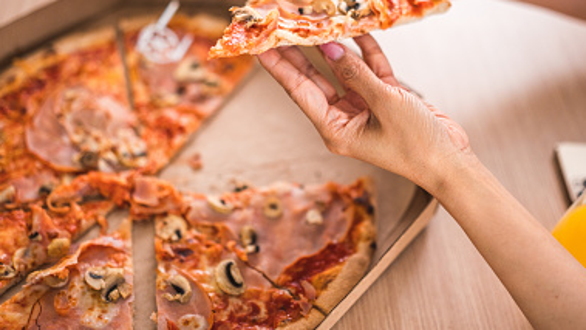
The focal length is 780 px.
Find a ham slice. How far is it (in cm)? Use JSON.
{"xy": [285, 230], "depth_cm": 56.6}
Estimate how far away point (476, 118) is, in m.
0.639
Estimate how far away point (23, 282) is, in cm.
53.1
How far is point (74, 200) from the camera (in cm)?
57.6
